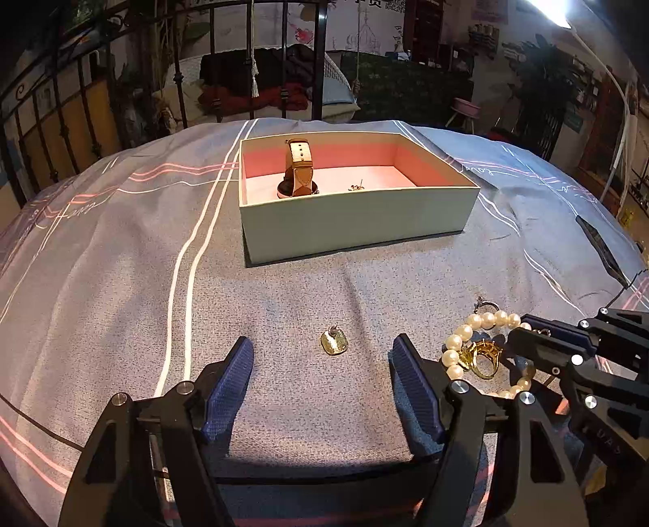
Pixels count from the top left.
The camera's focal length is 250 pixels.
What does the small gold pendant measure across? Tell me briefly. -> I'd estimate 1.4 cm.
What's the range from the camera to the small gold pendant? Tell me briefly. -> That's 13.0 cm.
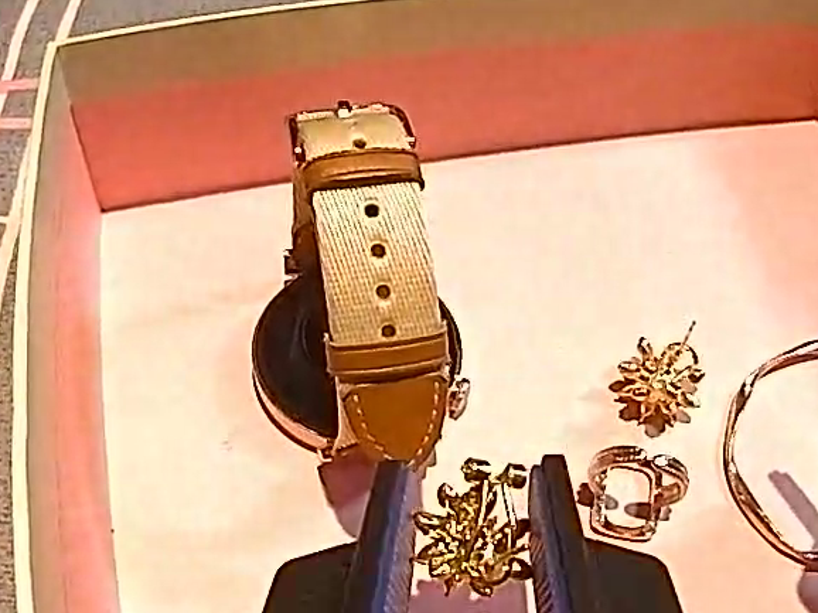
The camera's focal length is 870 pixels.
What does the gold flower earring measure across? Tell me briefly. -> I'd estimate 1.9 cm.
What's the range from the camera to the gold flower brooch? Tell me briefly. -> That's 12.5 cm.
